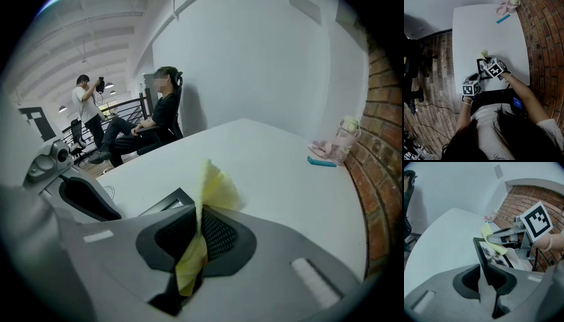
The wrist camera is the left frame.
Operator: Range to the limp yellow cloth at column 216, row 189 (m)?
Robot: About 0.107 m.
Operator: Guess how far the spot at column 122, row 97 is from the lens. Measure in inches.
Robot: About 109.9 in.
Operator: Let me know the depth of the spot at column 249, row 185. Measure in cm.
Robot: About 15.5 cm.
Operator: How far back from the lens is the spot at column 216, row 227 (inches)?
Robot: About 2.9 in.
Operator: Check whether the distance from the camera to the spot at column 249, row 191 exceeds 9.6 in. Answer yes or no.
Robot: No.
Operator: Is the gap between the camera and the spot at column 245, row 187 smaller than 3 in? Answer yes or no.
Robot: No.
